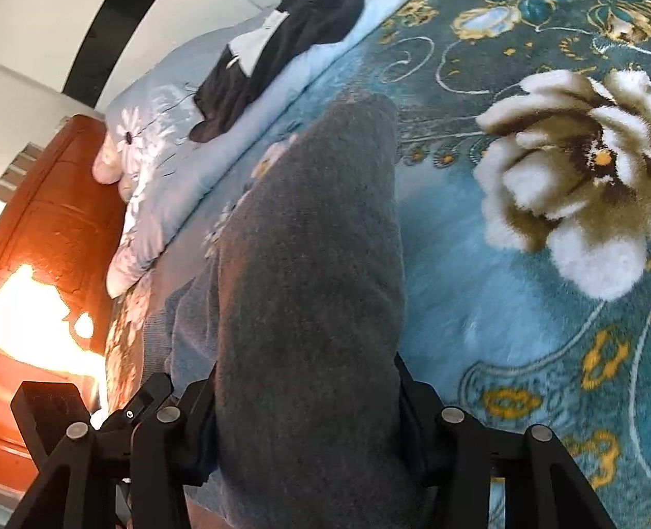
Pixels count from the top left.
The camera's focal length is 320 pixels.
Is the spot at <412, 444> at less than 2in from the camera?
No.
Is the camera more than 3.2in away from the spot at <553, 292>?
Yes.
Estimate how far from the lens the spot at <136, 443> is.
Estimated at 2.3in.
